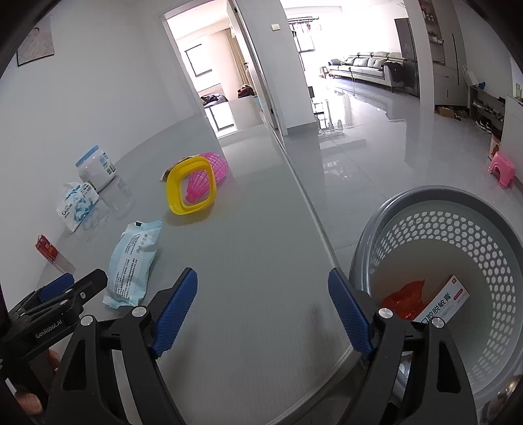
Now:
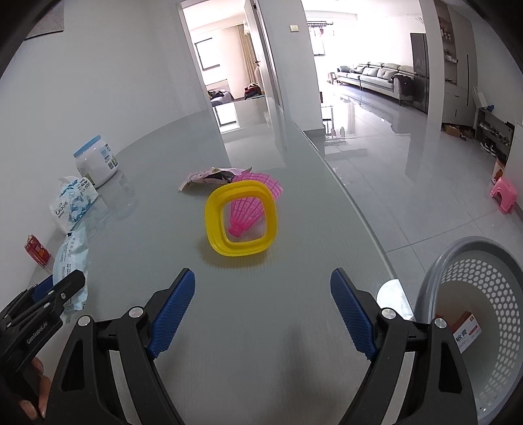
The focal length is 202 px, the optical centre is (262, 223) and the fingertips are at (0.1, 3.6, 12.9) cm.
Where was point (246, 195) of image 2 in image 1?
[196, 170]
